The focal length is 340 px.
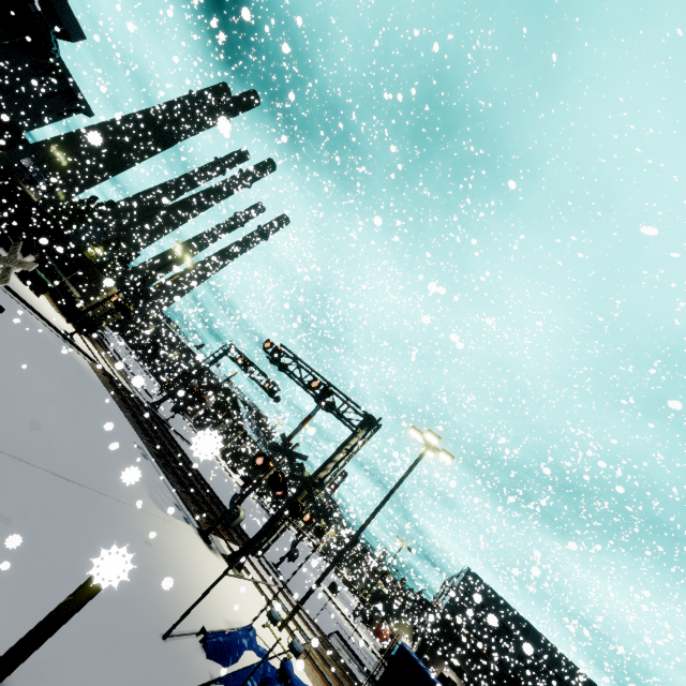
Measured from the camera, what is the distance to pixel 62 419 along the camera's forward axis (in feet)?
37.1

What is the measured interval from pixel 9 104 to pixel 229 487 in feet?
158

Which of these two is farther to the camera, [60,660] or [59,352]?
[59,352]

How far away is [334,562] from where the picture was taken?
14.2 m

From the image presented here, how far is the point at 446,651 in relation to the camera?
4162 centimetres

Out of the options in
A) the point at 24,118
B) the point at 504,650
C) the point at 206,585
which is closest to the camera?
the point at 206,585

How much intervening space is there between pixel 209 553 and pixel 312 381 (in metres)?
8.72

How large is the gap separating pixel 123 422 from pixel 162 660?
48.8 feet

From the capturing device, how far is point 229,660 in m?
7.95

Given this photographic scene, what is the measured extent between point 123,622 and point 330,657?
49.3ft

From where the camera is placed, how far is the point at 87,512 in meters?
7.59

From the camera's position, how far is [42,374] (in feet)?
42.4

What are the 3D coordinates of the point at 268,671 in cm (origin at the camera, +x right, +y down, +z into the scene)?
(-208, 917, 957)

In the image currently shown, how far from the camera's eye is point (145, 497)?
12406 mm

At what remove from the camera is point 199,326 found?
1196 centimetres

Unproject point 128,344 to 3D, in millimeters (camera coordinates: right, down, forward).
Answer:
(-42567, 318, 67938)

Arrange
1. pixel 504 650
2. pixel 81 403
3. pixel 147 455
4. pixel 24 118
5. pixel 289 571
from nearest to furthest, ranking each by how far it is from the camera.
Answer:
pixel 81 403 → pixel 147 455 → pixel 289 571 → pixel 24 118 → pixel 504 650

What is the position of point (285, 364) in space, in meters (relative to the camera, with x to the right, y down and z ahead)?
(-3.56, 1.36, 21.27)

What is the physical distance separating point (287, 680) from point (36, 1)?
93.9 feet

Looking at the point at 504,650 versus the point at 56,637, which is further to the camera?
the point at 504,650

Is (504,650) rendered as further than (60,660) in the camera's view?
Yes

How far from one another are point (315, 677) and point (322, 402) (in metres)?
10.3

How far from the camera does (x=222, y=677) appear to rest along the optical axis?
742cm
